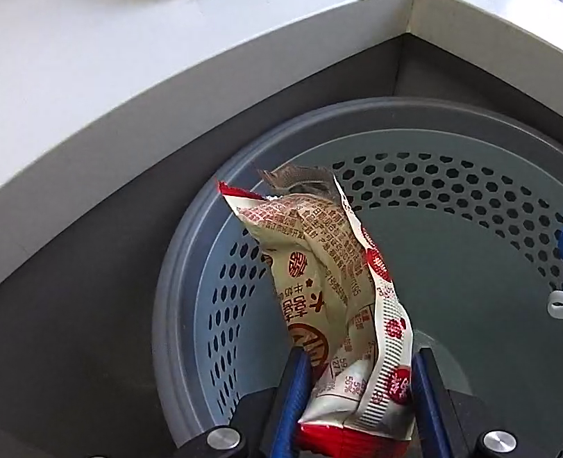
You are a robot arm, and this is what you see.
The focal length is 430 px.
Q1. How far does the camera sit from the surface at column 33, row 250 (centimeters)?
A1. Roughly 15.3 centimeters from the viewpoint.

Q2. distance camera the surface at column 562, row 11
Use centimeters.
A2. The depth is 21.2 centimeters.

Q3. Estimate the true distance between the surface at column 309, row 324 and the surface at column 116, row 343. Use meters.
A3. 0.148 meters or so.

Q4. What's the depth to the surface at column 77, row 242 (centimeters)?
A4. 17.3 centimeters or so.

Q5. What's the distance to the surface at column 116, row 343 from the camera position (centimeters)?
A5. Depth: 22.4 centimeters.

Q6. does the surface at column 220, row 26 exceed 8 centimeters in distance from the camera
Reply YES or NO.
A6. YES

